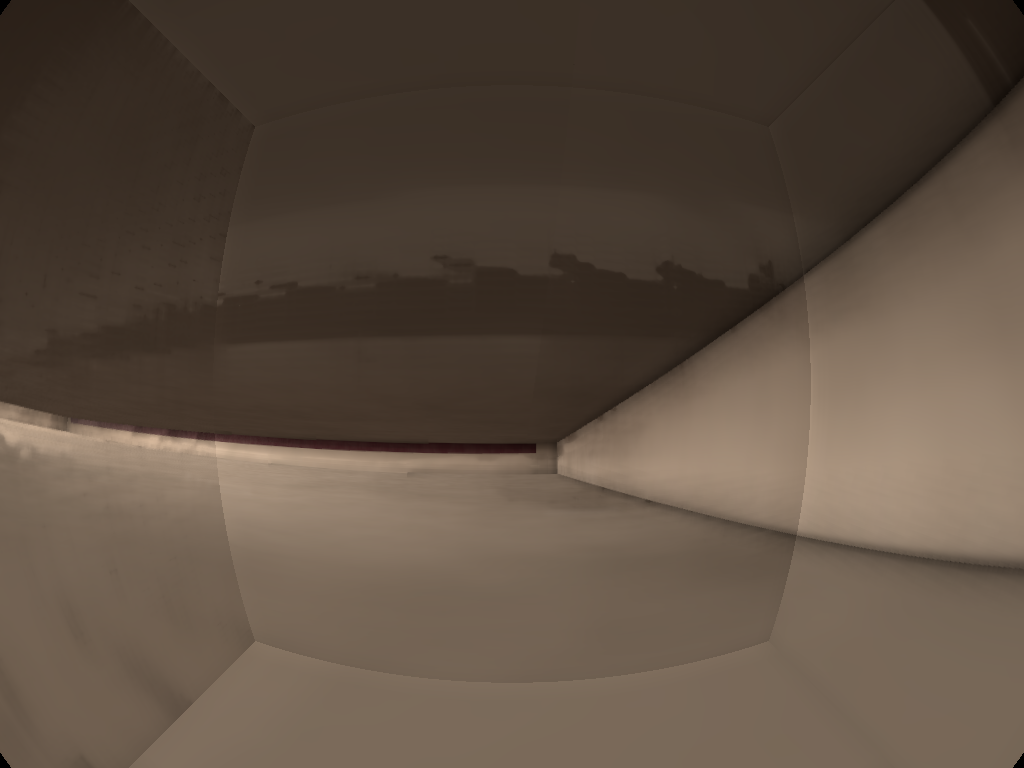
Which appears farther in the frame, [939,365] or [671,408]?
[671,408]

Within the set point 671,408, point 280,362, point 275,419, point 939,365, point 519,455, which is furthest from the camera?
point 519,455

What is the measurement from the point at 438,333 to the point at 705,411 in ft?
0.79

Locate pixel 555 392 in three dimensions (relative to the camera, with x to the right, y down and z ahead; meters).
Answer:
(0.060, 0.012, 0.519)

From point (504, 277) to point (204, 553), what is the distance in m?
0.22

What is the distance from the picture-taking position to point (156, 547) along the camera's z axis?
11.9 centimetres

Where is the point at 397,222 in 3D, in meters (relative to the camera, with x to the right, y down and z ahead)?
(-0.047, -0.067, 0.143)

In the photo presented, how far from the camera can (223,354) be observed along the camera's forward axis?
0.31 meters

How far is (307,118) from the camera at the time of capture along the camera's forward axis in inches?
3.26

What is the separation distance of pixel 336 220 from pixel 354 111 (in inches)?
2.37

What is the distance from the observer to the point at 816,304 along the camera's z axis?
0.527 feet

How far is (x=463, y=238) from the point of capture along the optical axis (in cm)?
15.8

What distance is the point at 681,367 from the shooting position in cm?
36.6

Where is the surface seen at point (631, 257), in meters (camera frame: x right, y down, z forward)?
(0.058, -0.062, 0.172)

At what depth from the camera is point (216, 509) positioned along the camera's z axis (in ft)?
0.83

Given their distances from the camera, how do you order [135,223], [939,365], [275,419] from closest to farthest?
[939,365] < [135,223] < [275,419]

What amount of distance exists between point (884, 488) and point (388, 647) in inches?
8.13

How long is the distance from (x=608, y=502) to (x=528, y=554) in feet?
0.94

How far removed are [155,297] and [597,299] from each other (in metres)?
0.30

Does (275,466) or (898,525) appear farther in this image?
(275,466)

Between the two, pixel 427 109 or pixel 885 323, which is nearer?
pixel 427 109

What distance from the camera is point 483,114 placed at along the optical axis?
0.09 m

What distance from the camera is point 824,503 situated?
0.15m
